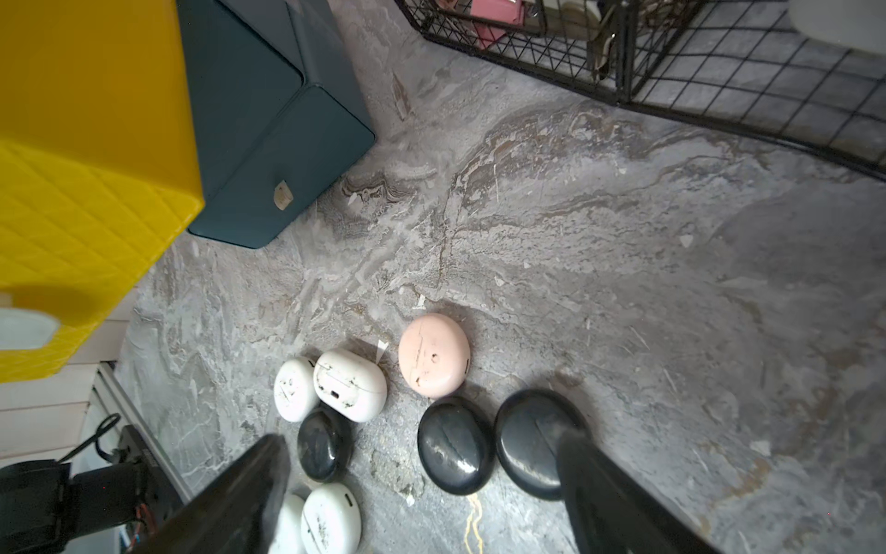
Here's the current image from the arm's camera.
Question: Could you estimate how far the pink case located at (433, 355) is from the fingertips of the gripper? [centimeters]
Answer: Around 9.9 cm to the pink case located at (433, 355).

Question: How far is the black case located at (532, 442) from the end of the gripper fingers? [centimeters]
Answer: Something like 8.6 cm.

